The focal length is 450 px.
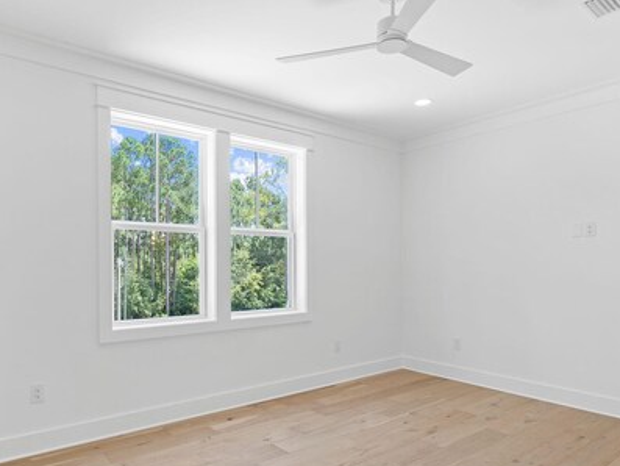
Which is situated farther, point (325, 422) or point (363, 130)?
point (363, 130)

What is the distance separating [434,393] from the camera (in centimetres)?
410

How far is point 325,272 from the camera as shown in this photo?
4433mm

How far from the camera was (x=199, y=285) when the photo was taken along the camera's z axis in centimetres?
362

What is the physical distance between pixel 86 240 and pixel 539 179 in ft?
12.4

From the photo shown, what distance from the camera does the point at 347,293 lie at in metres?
4.61

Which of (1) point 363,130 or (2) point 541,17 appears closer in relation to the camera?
(2) point 541,17

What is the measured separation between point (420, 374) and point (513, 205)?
1930 mm

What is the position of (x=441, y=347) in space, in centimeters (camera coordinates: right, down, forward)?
(136, 122, 476)

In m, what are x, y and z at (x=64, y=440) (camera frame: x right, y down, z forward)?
(-1.59, 1.34, 2.69)

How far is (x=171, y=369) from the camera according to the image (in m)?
3.25

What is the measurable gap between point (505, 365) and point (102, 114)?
402 cm

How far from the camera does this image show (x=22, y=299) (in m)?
2.62

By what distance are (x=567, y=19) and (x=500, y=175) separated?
1.83 m

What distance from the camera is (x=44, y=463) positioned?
2460mm

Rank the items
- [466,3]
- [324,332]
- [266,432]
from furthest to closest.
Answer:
1. [324,332]
2. [266,432]
3. [466,3]

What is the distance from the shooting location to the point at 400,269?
5194mm

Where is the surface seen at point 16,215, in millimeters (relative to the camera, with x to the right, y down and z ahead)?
(-1808, -108, 2641)

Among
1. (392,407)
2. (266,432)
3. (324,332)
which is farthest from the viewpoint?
(324,332)

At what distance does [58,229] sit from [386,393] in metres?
3.05

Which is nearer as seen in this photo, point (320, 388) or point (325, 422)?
point (325, 422)

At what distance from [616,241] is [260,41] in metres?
3.09

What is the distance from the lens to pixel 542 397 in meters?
3.98
